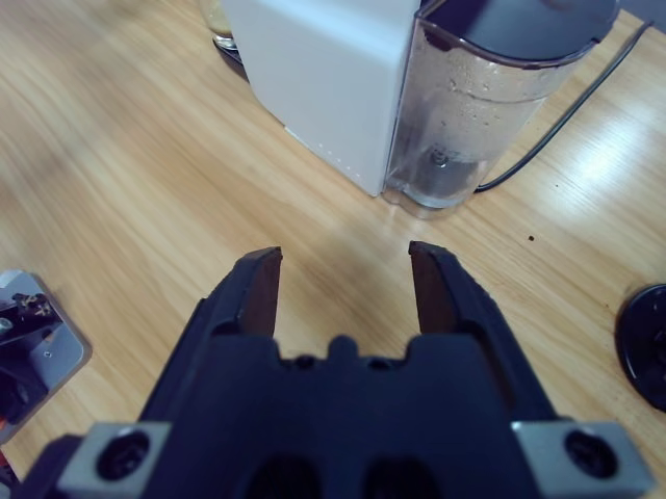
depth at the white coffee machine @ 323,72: 20.7 cm
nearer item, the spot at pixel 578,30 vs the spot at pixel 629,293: the spot at pixel 578,30
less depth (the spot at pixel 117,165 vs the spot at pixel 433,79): the spot at pixel 433,79
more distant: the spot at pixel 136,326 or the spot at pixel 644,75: the spot at pixel 644,75
